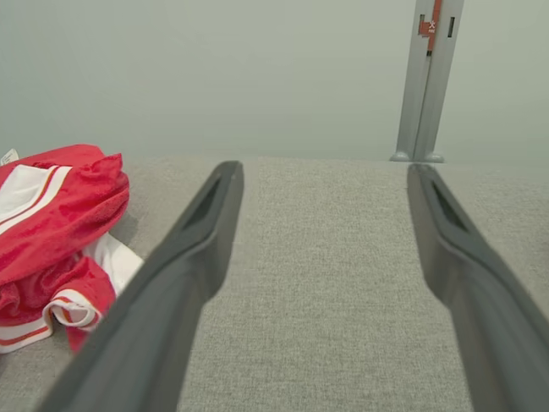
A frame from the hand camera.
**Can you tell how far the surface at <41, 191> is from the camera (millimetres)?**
Somewhere near 330 mm.

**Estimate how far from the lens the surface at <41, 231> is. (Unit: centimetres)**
About 29 cm.

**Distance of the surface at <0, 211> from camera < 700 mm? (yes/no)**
yes

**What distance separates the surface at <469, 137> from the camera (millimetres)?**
Close to 759 mm.

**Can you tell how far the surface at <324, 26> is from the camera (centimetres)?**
That's 67 cm.

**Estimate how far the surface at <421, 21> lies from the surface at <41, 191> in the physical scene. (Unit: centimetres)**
~62 cm

